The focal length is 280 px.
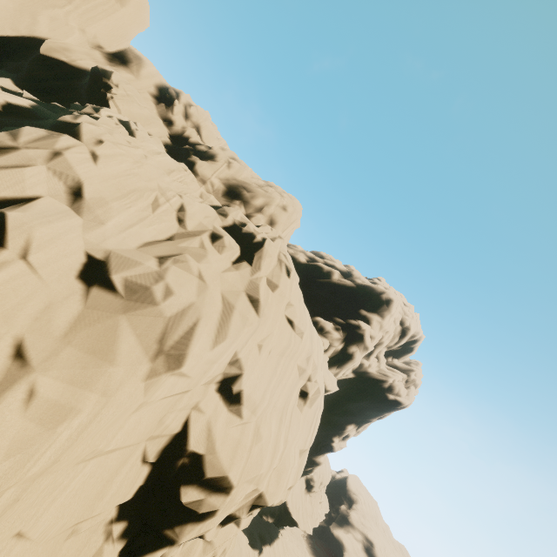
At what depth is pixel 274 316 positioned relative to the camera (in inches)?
504

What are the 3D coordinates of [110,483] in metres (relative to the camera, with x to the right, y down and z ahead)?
(-4.75, 5.81, 7.89)

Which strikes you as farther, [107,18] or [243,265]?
[107,18]

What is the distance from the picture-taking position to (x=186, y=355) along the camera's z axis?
27.2ft

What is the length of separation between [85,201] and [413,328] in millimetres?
40091

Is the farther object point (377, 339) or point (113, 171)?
point (377, 339)

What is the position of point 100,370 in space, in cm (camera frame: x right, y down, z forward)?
(-440, 227, 689)

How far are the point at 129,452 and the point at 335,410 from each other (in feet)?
116

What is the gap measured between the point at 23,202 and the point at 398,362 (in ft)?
149

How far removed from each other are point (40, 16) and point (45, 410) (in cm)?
2885

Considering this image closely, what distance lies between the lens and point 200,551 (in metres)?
11.2

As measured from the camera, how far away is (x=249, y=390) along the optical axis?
11.1m

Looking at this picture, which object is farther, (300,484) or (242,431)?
(300,484)

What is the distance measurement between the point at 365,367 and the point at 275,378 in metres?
27.0

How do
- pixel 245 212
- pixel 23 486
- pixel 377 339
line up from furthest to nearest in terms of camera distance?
pixel 377 339, pixel 245 212, pixel 23 486

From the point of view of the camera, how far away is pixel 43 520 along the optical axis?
20.8 feet

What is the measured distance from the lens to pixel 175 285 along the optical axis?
9.73 metres

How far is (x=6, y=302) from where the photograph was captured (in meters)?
6.79

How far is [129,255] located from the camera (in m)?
9.80

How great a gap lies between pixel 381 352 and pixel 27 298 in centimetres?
3872

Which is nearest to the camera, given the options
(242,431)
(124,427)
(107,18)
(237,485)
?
(124,427)

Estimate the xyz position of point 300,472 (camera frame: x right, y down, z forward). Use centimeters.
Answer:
(116, 1009, 1452)

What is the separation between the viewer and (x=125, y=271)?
9219 mm
